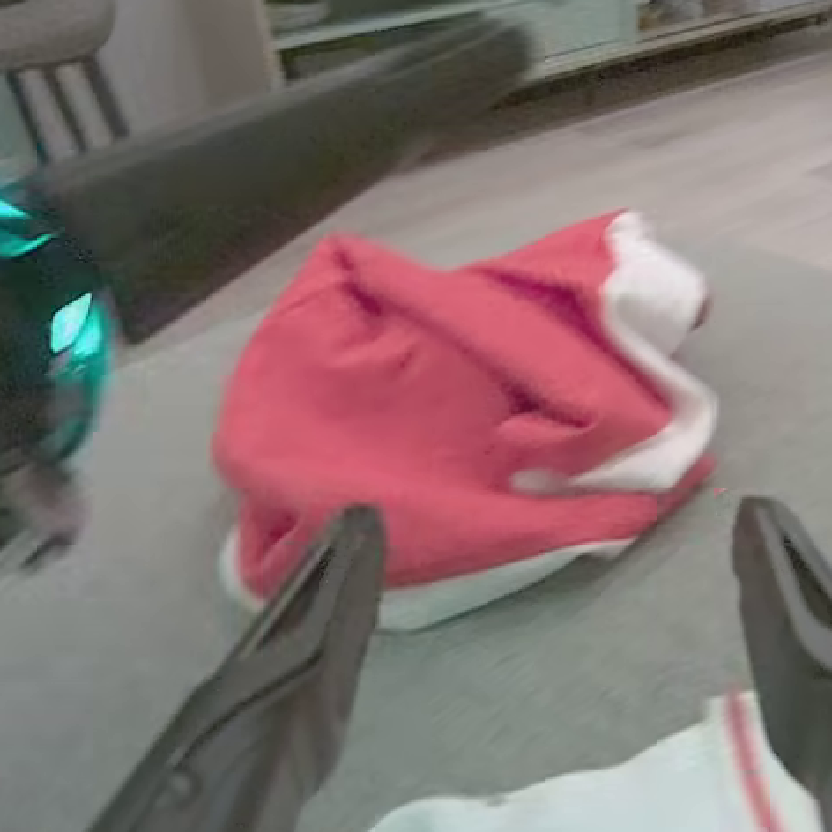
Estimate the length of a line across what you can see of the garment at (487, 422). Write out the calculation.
True size ~ 16.4 cm
Edge pixels: (213, 446), (716, 403)
Apparent size = sqrt((716 - 213)**2 + (446 - 403)**2) = 505 px
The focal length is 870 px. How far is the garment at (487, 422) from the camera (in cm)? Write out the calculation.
Distance from the camera = focal length * true size / apparent size = 870 * 16.4 / 505 = 28.3 cm
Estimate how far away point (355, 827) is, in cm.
20.1
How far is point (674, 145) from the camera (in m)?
2.024
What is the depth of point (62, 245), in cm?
11.4
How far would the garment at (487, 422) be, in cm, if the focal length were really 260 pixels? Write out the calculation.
Distance from the camera = focal length * true size / apparent size = 260 * 16.4 / 505 = 8.4 cm
